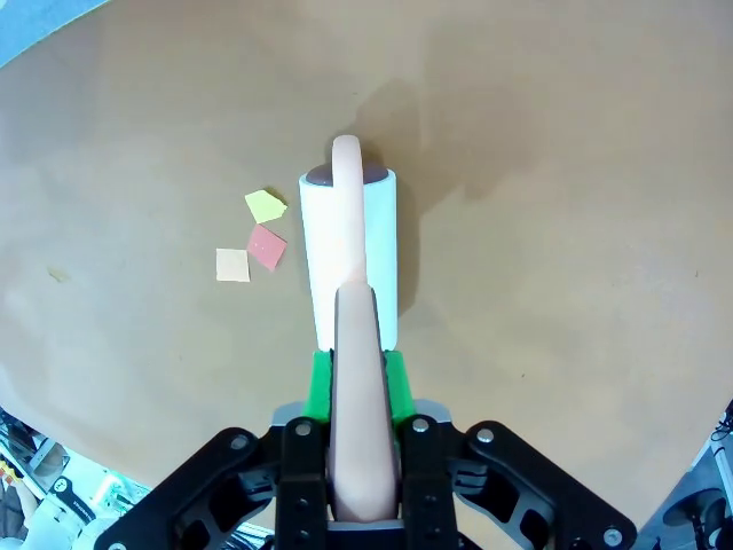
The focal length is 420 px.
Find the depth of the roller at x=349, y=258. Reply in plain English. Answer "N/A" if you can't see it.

19.1 cm, roughly.

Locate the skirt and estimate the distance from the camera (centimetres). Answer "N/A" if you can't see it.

N/A

